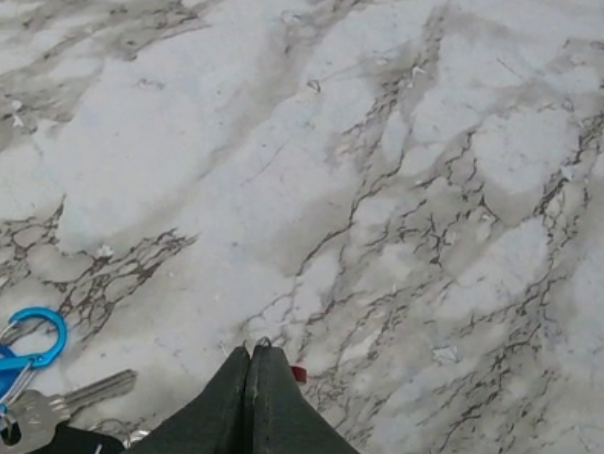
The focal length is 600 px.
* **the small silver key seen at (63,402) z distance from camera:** 8.4 inches.
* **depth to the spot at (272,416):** 3.7 inches.
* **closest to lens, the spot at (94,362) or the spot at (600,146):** The spot at (94,362).
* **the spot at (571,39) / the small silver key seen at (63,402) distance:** 12.8 inches.
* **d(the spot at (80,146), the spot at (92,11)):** 3.2 inches.
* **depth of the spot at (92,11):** 12.0 inches.
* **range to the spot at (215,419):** 3.6 inches.
